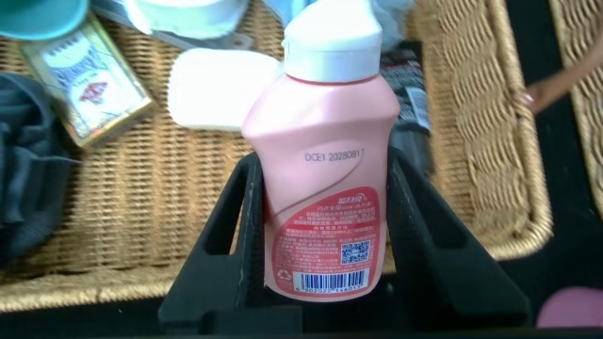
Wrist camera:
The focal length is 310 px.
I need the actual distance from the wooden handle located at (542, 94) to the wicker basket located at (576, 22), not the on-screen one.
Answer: 16.0 centimeters
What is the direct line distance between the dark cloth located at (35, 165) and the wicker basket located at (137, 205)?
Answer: Best guess: 6.7 centimeters.
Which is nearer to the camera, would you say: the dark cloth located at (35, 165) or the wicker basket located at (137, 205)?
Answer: The dark cloth is the nearer one.
